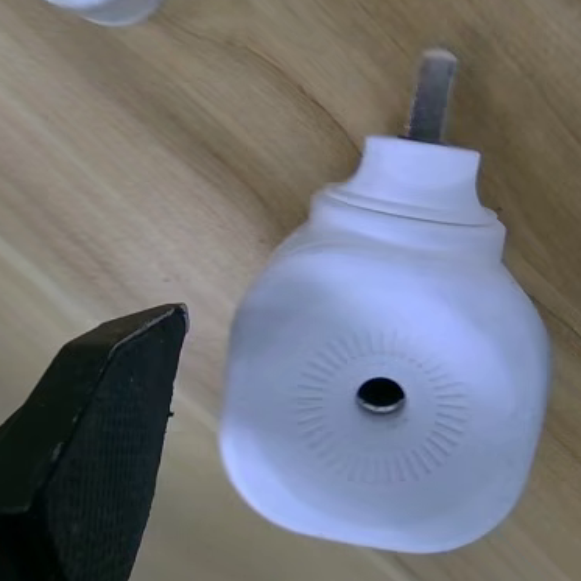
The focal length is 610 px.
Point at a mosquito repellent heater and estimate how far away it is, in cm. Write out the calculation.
Position in the image: (387, 407)
Edges: (258, 280), (538, 315)
Apparent span = √((538 − 258)² + (315 − 280)²) = 282 px
Actual span ≈ 4.3 cm
Depth = focal length × actual span ÷ apparent span = 610 × 4.3 ÷ 282 = 9.3 cm
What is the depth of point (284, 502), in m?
0.095
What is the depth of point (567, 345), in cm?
13.6
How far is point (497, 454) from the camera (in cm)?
9.3
